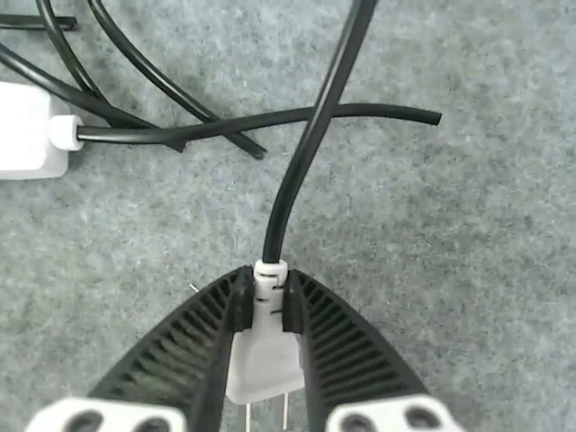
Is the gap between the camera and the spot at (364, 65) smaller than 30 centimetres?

yep

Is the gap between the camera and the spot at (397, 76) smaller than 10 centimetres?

nope

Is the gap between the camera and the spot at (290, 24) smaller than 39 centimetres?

yep

